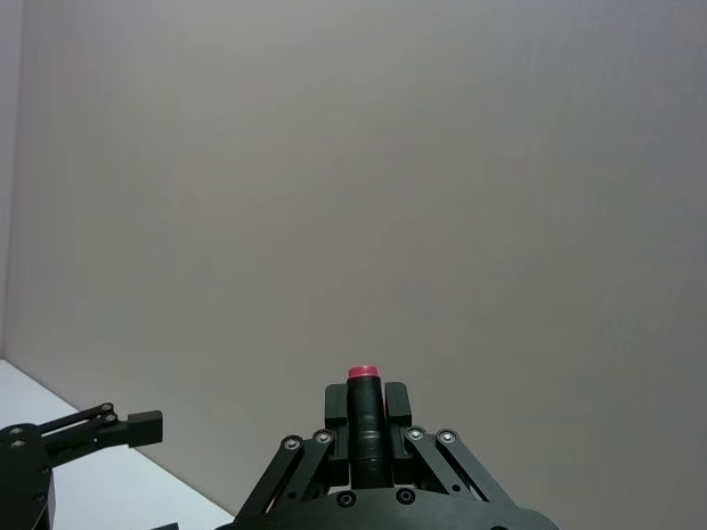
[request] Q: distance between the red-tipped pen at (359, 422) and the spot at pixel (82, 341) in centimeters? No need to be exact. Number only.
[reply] 60
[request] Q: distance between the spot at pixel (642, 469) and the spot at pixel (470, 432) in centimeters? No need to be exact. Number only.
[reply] 11
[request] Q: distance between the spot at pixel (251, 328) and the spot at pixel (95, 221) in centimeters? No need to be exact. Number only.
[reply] 30
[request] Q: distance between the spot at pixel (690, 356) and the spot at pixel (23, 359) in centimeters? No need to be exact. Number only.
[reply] 86
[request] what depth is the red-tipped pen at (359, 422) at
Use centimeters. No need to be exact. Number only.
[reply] 14
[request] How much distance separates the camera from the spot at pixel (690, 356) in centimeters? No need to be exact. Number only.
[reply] 25
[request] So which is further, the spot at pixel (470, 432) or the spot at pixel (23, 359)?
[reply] spot at pixel (23, 359)
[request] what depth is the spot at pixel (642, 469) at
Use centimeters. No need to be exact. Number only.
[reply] 27
